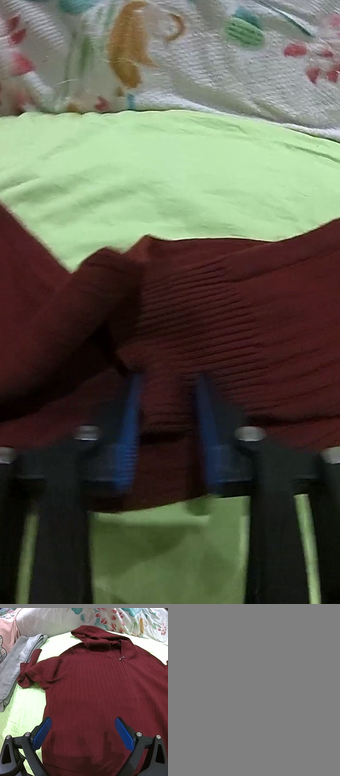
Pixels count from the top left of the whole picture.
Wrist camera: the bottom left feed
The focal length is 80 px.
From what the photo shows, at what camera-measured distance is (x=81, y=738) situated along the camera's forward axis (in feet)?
0.47

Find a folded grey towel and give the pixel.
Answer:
(11,670)

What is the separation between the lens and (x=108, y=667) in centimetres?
23.6

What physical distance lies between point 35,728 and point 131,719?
18.2cm

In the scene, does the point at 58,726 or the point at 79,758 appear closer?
the point at 79,758

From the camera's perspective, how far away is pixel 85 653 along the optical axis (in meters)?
0.28

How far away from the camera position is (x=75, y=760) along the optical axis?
11.7cm

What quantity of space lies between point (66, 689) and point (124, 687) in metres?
0.16

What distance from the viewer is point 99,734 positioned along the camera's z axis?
0.14m

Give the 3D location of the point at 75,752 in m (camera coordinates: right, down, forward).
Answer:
(-0.018, 0.123, 0.127)

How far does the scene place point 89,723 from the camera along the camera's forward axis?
0.16m

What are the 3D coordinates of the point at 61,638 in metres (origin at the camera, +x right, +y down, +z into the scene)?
(-0.125, -0.308, 0.368)

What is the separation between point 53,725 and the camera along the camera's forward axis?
16.1cm

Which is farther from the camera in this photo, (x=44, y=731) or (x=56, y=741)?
(x=56, y=741)

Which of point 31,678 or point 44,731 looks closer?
point 44,731

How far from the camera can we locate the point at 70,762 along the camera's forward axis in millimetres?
114

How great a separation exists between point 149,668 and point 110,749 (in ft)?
1.01

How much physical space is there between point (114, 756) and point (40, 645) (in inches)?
22.48
